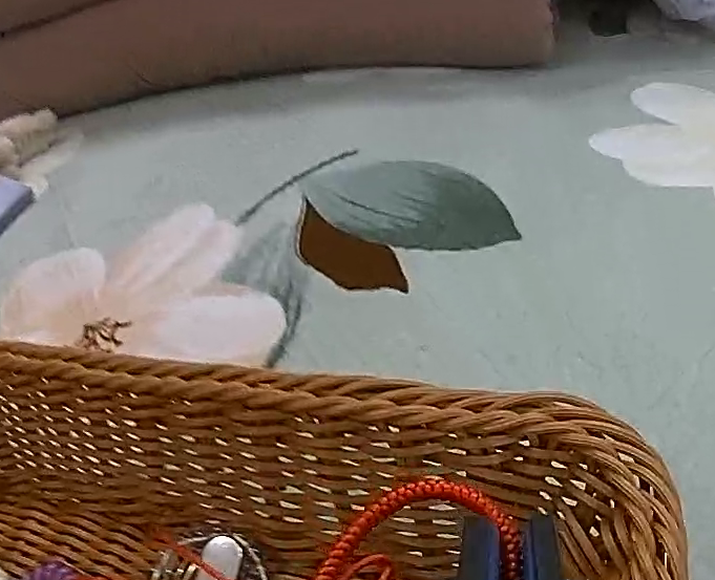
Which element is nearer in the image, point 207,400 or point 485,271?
point 207,400

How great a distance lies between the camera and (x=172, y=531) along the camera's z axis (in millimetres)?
208

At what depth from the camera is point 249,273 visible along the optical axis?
13.00 inches

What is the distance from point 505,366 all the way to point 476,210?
0.373 ft

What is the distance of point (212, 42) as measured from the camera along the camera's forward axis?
51.9cm

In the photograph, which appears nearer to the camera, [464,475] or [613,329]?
[464,475]

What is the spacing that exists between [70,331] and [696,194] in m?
0.349

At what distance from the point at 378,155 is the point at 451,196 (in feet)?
0.238

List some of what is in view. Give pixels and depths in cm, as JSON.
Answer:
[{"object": "wicker basket", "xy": [302, 398], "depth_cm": 17.7}, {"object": "silver clip", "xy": [219, 559], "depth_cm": 18.5}]

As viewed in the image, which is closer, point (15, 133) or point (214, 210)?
point (214, 210)

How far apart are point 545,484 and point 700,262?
0.584 ft

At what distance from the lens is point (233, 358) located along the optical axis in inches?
11.19

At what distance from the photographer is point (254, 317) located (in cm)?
30.3

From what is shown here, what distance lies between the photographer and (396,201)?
14.02 inches

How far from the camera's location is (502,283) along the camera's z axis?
0.948ft

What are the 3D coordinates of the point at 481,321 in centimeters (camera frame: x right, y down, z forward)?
(5.3, 1.3, 27.3)

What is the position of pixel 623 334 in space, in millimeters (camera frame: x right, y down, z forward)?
(109, 17, 250)

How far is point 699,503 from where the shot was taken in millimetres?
185
